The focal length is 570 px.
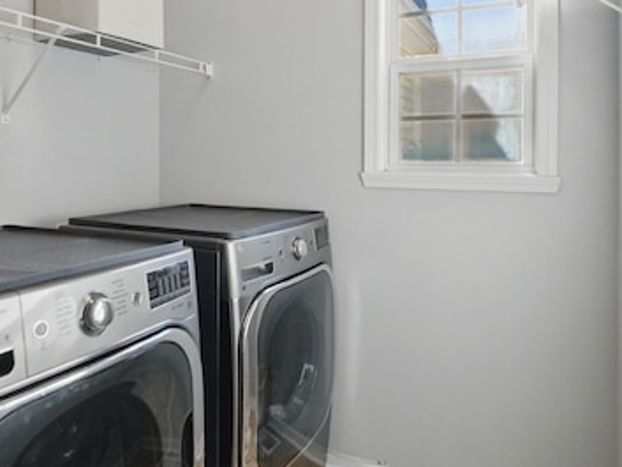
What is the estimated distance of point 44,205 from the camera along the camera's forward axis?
6.85 feet

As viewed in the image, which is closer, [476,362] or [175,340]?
[175,340]

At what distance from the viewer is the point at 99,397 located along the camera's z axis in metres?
1.21

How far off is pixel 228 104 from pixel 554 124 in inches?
52.2

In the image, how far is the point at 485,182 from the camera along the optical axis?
207 centimetres

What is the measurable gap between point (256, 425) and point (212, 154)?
4.09ft

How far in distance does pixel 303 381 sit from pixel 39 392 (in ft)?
3.85

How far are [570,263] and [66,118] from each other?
76.1 inches

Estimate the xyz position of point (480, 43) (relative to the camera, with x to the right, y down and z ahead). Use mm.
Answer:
(651, -738, 2142)

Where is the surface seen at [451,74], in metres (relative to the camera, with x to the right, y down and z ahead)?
(0.55, -0.63, 2.20)

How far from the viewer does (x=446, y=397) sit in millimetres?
2266

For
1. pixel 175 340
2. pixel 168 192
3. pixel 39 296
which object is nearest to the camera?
pixel 39 296

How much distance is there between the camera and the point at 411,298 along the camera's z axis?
227 centimetres

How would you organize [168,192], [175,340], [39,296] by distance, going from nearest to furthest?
[39,296] → [175,340] → [168,192]

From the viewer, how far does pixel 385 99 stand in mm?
2257

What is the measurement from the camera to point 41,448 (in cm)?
111

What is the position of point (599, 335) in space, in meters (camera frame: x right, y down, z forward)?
(0.97, 0.33, 2.01)

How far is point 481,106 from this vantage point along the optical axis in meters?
2.17

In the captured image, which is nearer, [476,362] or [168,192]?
[476,362]

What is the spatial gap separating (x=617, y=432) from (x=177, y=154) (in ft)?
6.65

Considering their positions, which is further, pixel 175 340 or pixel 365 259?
pixel 365 259

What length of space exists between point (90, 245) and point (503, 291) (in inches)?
56.6

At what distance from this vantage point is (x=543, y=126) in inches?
78.4
